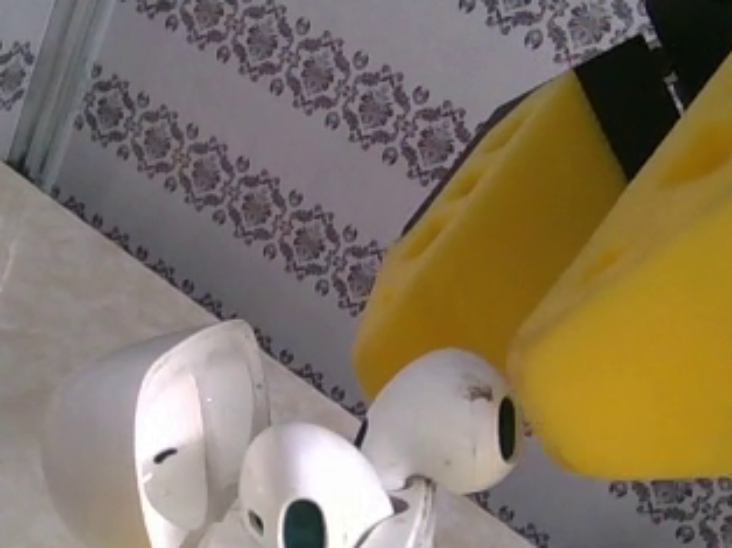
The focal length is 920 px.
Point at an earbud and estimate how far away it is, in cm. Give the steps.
Location: (441, 423)
Edge pixels: (439, 350), (439, 488)
Span in pixels = 488 − 350 = 138 px
Real span ≈ 1.5 cm
Distance = focal length × real span / span in pixels = 920 × 1.5 / 138 = 10.0 cm
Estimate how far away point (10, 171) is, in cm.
84.5
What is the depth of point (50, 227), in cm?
78.9
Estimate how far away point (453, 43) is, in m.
0.709
